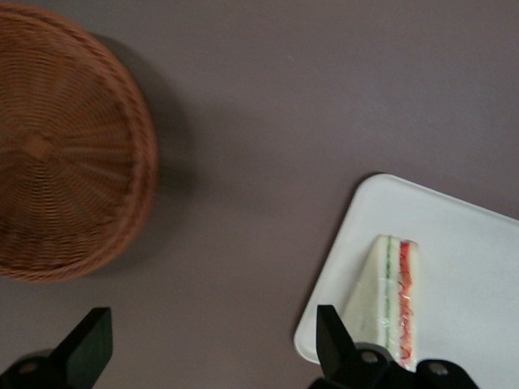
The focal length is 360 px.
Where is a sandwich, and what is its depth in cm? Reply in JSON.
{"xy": [390, 302], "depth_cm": 38.5}
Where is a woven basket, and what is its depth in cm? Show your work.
Position in the image: (48, 139)
Edge pixels: (64, 19), (64, 278)
Size in the image = 278 - 19 = 259 px
True size ~ 27.1 cm
Depth = focal length * true size / size in the image = 360 * 27.1 / 259 = 37.7 cm
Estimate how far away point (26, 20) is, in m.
0.338
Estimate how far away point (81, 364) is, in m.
0.115
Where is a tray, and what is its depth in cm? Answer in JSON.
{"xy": [482, 262], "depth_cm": 43.3}
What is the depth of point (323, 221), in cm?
43.1
